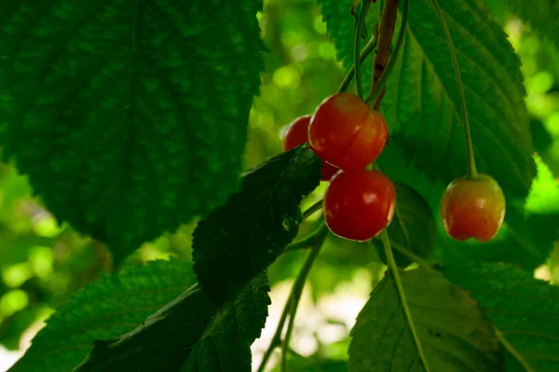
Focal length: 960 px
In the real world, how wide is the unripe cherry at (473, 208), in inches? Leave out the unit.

0.7

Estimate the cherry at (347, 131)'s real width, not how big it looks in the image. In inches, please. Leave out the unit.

0.7

